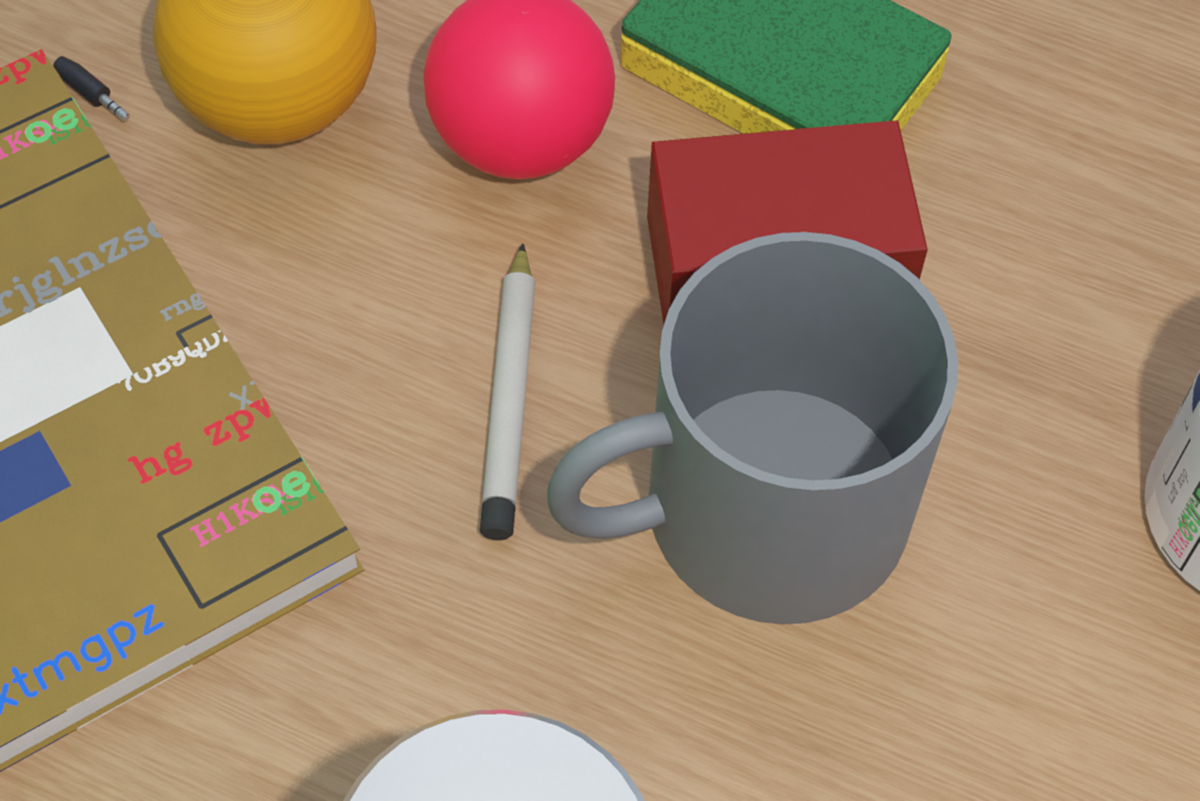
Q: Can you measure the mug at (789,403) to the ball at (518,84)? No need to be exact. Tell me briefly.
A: From the mug at (789,403) to the ball at (518,84) it is 5 in.
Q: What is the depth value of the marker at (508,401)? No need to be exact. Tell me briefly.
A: The range from the camera to the marker at (508,401) is 28 in.
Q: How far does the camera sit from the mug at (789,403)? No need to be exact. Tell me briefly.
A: The range from the camera to the mug at (789,403) is 28 in.
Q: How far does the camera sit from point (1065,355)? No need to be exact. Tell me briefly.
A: Point (1065,355) appears at a camera distance of 29 in.
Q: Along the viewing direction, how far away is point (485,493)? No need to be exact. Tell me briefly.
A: In camera coordinates, point (485,493) has a depth of 27 in.
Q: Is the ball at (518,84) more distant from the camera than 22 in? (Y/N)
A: Y
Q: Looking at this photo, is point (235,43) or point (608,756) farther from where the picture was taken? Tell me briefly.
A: Comparing point (235,43) with point (608,756), the object at greater depth is point (235,43).
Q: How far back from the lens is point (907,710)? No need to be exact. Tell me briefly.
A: Point (907,710) has a depth from the camera of 26 in.
